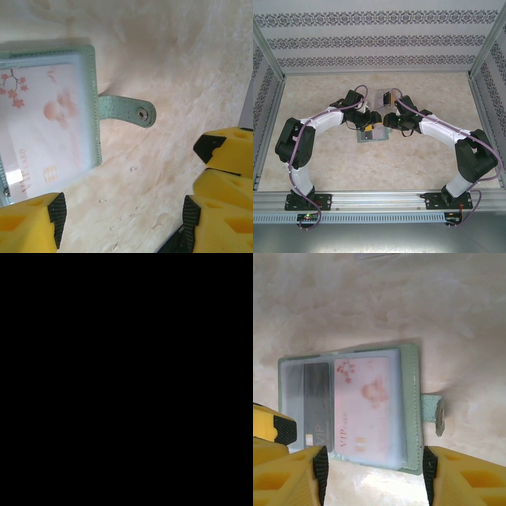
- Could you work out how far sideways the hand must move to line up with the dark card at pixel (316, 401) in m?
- left: 0.057 metres
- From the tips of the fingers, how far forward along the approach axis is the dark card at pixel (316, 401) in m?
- 0.117 metres
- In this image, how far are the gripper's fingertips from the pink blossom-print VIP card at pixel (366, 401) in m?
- 0.102 metres
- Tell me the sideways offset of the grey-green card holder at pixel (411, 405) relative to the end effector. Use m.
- right: 0.030 metres
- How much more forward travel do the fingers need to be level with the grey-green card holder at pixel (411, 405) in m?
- 0.082 metres
